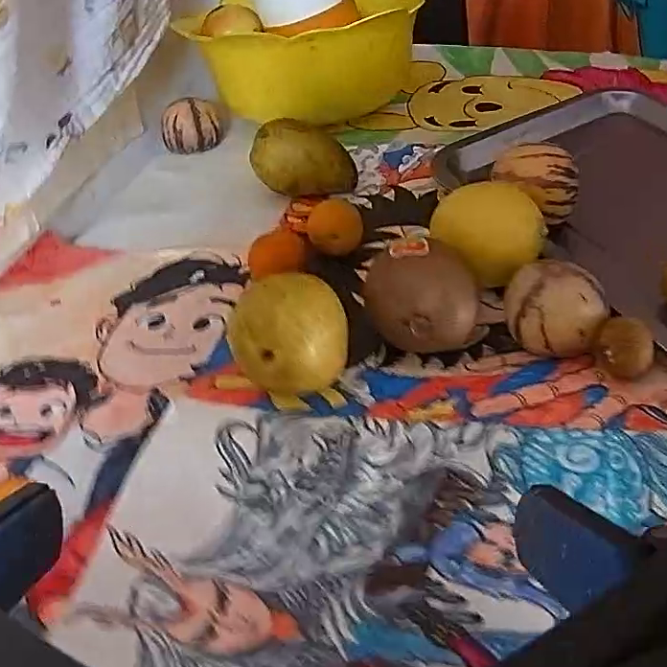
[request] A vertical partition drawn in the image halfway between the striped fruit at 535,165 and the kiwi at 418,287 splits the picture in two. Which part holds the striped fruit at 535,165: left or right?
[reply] right
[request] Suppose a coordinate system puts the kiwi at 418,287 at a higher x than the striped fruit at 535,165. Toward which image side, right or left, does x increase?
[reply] left
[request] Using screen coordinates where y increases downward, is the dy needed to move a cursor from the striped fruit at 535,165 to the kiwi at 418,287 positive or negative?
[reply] positive
